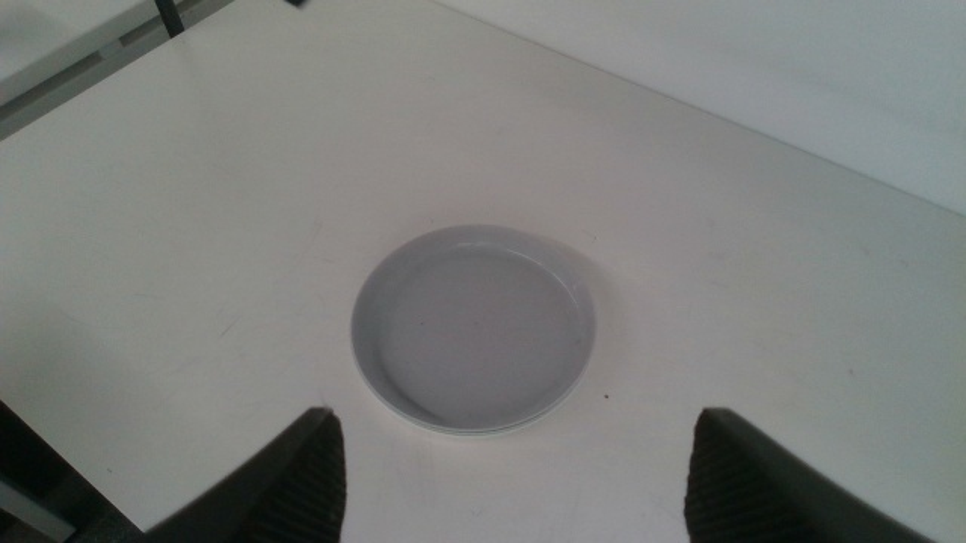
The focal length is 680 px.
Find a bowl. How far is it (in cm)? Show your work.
Pixel: (473, 325)
Edge pixels: (352, 329), (595, 329)
Size in pixels = 595 - 352 = 243 px
Physical size: about 18.4 cm
Depth = focal length * physical size / size in pixels = 680 * 18.4 / 243 = 51.5 cm
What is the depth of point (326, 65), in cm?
74.3
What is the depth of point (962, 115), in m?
0.554
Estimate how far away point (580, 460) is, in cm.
46.5
